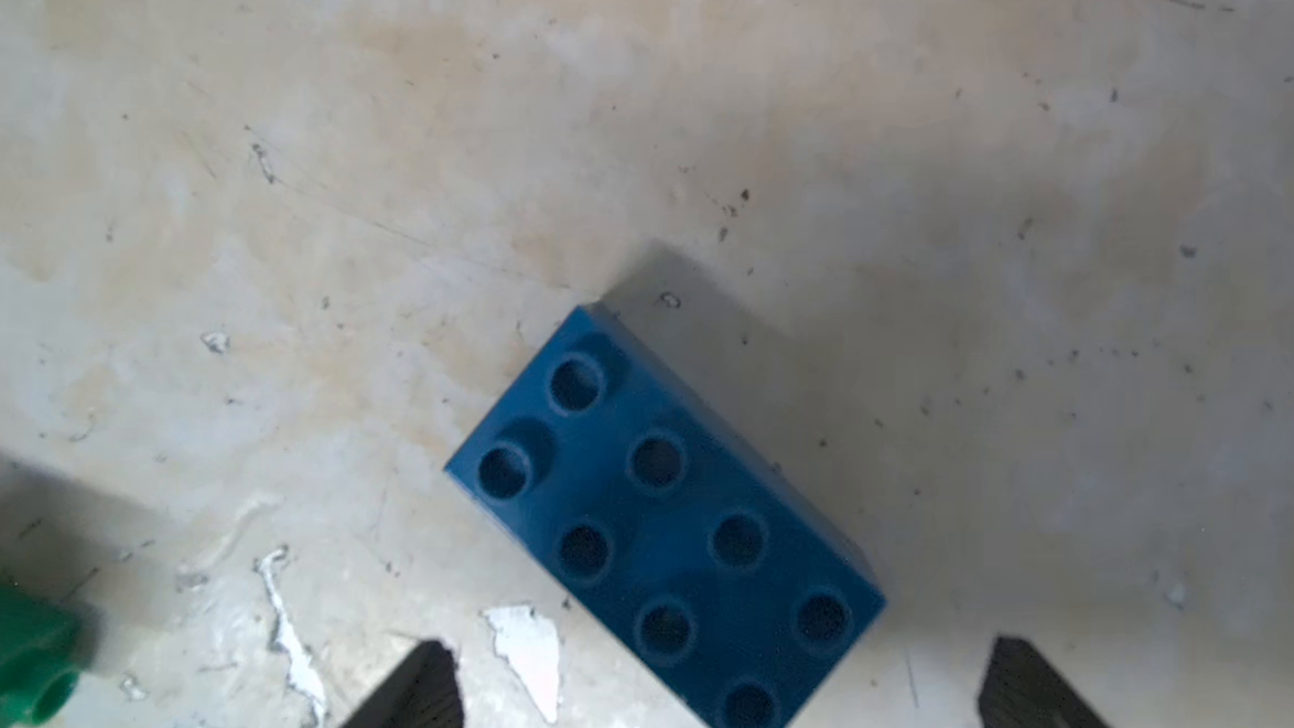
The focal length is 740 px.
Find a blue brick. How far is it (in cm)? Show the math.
Position in the image: (634, 493)
Edges: (516, 381), (823, 677)
Apparent span = sqrt((823 - 516)**2 + (677 - 381)**2) = 426 px
Real span ~ 6.2 cm
Depth = focal length * real span / apparent span = 740 * 6.2 / 426 = 10.8 cm
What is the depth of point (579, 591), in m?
0.111
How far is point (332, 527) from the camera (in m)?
0.132
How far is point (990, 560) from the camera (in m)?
0.129
